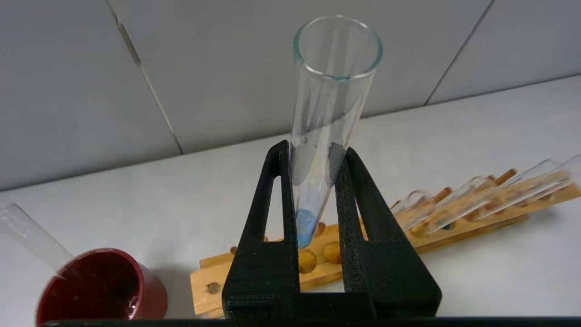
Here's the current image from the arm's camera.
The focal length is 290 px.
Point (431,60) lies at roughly 399 millimetres from the camera.
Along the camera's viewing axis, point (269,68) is 346 millimetres out.
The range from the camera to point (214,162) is 420 millimetres.
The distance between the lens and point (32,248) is 356 millimetres.
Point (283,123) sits 441 millimetres from the camera.
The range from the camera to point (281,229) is 361 millimetres.
